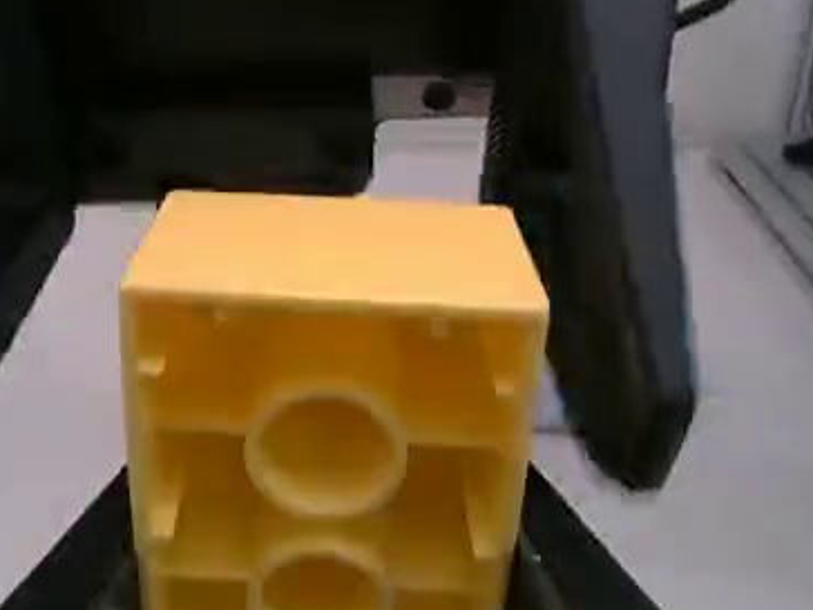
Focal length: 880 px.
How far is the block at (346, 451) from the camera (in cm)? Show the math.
Actual size ≈ 3.2 cm
Edge pixels: (130, 451), (528, 451)
Size in pixels = 528 - 130 = 398 px
Depth = focal length × actual size / size in pixels = 880 × 3.2 / 398 = 7.1 cm
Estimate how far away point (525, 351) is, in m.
0.069
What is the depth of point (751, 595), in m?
0.457
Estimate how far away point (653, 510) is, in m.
0.512
